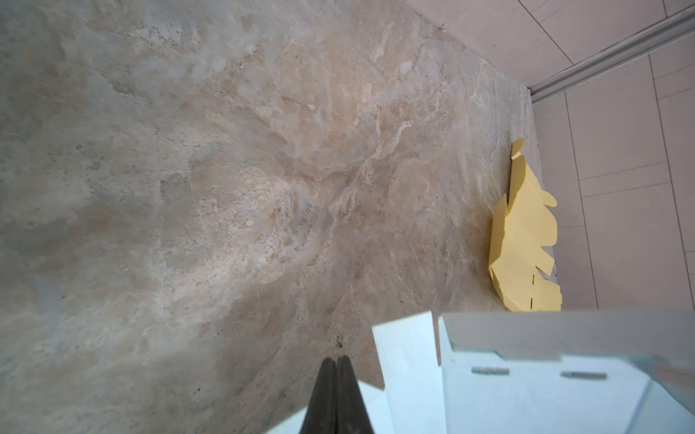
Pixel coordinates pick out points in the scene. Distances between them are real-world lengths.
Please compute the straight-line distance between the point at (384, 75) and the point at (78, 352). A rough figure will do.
approximately 355 mm

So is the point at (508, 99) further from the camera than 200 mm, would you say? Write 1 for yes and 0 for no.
1

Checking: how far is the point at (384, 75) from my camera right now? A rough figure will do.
approximately 298 mm

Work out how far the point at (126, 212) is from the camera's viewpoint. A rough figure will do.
approximately 152 mm

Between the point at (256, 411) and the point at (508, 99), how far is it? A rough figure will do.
approximately 645 mm

